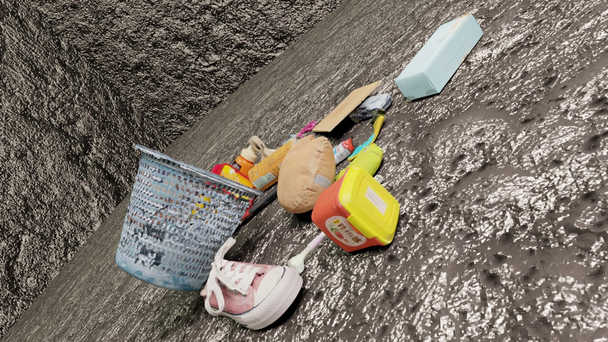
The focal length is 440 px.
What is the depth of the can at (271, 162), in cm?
96.7
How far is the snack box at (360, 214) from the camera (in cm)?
55.0
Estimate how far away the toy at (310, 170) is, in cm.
77.4
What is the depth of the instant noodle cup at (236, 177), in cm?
99.6
